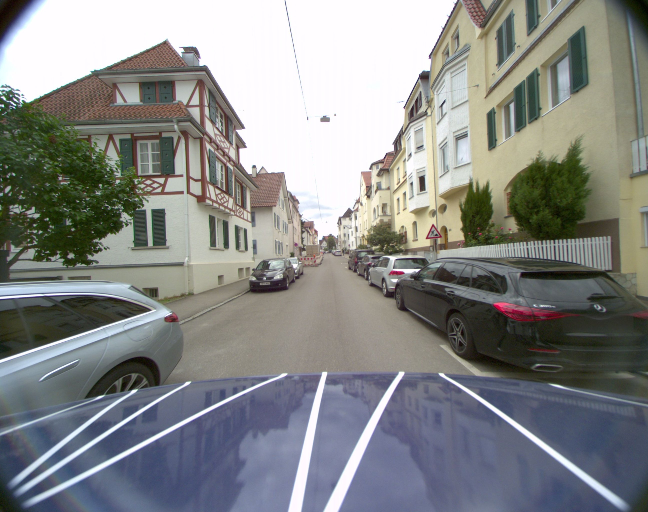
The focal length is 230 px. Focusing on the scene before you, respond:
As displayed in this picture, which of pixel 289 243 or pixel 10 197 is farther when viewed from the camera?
pixel 289 243

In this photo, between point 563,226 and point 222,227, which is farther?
point 222,227

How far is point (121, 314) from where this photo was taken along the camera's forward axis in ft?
7.51

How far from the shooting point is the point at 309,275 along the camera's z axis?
17348 millimetres

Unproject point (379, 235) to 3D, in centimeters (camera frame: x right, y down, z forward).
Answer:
(569, -244, 2393)

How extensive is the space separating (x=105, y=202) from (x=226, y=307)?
4.56m

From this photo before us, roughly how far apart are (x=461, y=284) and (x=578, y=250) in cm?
535

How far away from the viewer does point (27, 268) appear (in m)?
4.68

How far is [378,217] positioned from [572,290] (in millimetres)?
28110

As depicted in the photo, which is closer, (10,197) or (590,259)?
(10,197)

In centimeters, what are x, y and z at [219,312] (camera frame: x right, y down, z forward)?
(-350, 177, 751)

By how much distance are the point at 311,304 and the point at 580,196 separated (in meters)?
8.24

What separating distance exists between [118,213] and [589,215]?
12.4 metres

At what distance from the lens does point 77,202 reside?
4713 millimetres

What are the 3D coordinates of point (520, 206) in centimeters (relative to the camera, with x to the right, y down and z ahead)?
(580, -155, 677)

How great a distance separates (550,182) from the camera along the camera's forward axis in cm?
646

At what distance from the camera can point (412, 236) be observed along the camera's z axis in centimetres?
2040

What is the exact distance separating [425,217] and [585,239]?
11.3 m

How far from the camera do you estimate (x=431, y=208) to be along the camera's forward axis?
16564 mm

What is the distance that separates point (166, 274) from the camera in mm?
9463

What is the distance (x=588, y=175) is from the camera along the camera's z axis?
21.3ft

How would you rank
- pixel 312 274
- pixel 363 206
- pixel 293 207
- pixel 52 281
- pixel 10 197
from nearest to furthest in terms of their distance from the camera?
1. pixel 10 197
2. pixel 52 281
3. pixel 312 274
4. pixel 293 207
5. pixel 363 206

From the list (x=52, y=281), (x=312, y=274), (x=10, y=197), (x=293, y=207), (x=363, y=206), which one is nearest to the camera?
(x=10, y=197)
